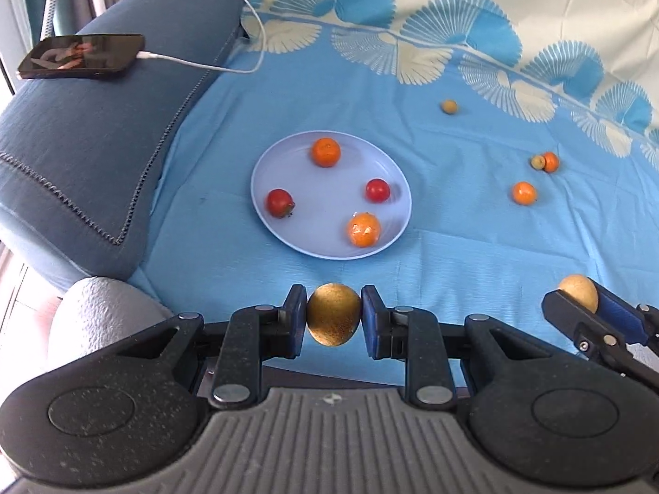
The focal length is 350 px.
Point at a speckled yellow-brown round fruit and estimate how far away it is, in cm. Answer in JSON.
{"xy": [333, 308], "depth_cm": 12.7}
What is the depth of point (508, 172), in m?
0.519
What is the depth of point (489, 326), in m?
0.088
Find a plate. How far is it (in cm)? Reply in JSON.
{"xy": [328, 195], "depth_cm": 42.8}
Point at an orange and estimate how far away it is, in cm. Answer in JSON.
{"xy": [364, 227], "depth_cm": 37.4}
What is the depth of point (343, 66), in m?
0.604
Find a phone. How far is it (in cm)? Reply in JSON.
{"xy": [96, 55], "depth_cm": 28.2}
